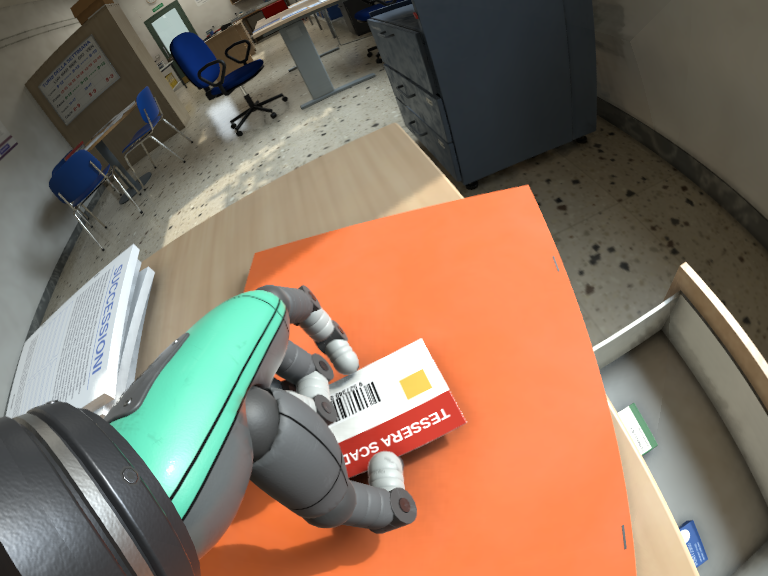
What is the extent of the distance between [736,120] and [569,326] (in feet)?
4.309

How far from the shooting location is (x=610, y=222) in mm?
1079

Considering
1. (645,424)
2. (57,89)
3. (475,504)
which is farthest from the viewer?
(57,89)

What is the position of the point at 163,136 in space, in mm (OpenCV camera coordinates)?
(-2839, -1951, 3818)

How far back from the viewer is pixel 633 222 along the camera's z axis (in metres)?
1.045

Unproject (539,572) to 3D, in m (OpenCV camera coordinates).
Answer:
(0.069, 0.126, 0.117)

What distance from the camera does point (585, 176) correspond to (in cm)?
123.8

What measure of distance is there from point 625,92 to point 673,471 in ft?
5.008

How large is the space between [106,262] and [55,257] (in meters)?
1.342

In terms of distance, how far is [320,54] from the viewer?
140.05 inches

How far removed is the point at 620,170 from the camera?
119.8cm

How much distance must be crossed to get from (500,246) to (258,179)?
210.3 cm

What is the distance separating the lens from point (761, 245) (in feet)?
2.586

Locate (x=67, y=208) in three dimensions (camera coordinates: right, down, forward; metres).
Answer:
(-3.738, -0.939, 3.088)

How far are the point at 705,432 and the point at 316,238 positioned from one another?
1.966ft

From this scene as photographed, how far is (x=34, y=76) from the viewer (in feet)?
8.030

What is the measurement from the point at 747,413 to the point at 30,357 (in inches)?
39.27

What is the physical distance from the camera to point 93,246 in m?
2.696

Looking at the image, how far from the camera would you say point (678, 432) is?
1.263 feet

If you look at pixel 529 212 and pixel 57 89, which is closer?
pixel 529 212

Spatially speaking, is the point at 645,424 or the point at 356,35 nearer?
the point at 645,424

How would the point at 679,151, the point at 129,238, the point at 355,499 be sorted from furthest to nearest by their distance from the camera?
the point at 129,238 → the point at 679,151 → the point at 355,499

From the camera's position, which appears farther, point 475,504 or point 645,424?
point 645,424
